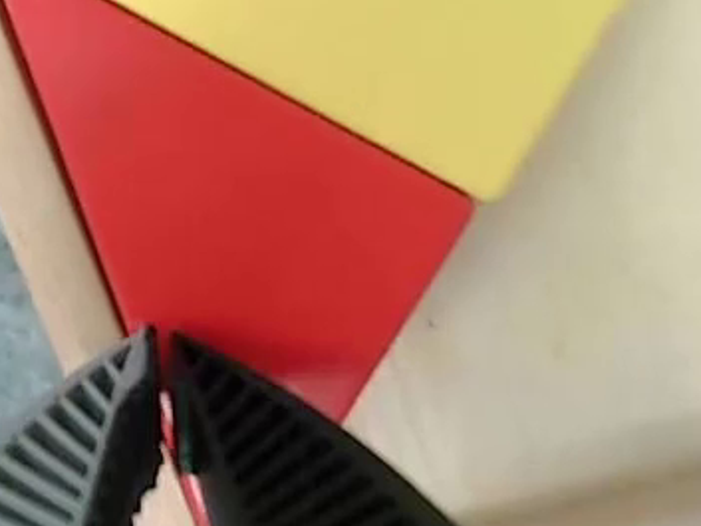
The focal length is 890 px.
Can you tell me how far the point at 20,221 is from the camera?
0.115m

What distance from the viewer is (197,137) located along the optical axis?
4.37 inches

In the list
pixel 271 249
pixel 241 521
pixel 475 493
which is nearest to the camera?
pixel 241 521

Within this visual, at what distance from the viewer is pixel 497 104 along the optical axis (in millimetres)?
114

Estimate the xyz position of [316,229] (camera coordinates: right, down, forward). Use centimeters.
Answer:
(-0.4, -0.4, 11.6)

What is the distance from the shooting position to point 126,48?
0.351ft

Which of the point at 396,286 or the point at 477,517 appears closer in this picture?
the point at 396,286

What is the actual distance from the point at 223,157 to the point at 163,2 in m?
0.020

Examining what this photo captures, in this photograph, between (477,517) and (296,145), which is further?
(477,517)

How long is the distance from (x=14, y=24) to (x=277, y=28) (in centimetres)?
3.2

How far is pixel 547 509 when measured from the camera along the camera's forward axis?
0.464ft

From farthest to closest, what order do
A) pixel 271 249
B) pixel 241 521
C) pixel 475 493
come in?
pixel 475 493
pixel 271 249
pixel 241 521

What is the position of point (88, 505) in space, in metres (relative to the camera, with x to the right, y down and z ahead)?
(-0.027, 0.025, 0.091)

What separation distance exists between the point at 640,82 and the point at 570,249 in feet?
0.079

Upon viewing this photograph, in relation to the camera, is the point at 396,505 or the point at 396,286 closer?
the point at 396,505

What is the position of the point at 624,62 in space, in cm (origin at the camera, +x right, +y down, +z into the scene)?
(3.6, -2.6, 12.2)

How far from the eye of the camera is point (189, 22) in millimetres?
107

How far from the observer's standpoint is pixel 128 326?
0.118m

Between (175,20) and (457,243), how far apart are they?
4.9cm

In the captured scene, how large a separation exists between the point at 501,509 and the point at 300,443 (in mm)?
50

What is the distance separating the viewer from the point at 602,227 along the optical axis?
0.129 metres

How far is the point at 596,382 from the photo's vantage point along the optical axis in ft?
0.446
